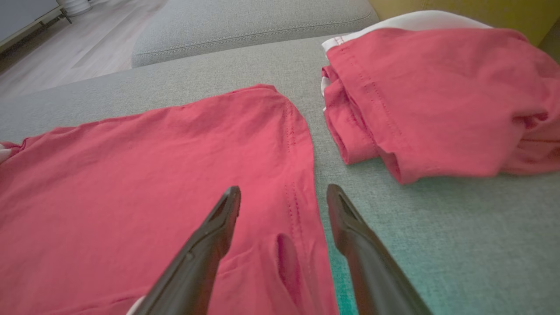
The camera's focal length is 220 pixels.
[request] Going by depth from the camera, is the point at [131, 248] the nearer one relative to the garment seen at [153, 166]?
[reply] yes
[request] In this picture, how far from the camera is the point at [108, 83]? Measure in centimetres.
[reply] Its depth is about 26.6 centimetres.
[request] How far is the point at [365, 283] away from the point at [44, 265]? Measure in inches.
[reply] Approximately 7.0 inches.
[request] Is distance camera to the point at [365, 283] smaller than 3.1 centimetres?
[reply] no
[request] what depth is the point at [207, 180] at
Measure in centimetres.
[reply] Roughly 14.4 centimetres from the viewpoint.
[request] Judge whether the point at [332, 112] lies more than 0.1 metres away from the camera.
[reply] yes
